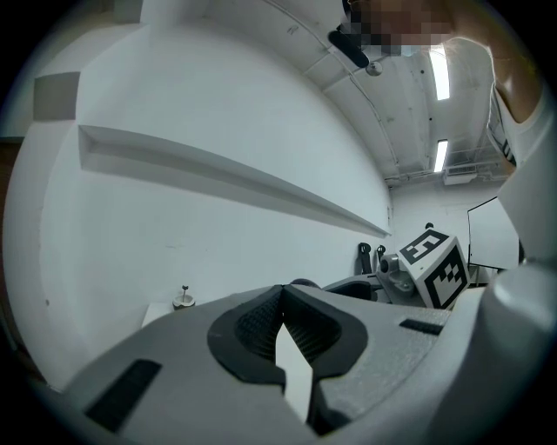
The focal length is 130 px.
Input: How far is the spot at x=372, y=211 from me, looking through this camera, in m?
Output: Estimated at 2.101 metres.
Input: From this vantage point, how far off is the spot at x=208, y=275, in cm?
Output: It's roughly 64.4 centimetres from the lens.
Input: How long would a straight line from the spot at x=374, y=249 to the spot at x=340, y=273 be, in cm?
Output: My estimate is 174.7 centimetres.
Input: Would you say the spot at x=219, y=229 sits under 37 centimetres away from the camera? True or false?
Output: false
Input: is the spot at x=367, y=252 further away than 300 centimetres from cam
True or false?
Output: false
